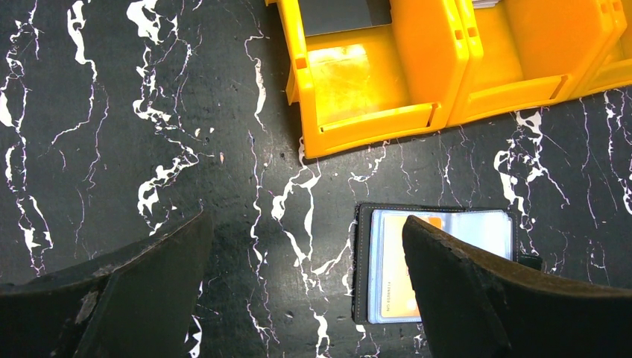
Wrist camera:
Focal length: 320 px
Robot self-check: advance 30 mm in gripper direction; still short of the tan credit card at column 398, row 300? Reply YES or NO.

NO

Must the jaws be moved left so they line up with the tan credit card? Reply YES or NO.

NO

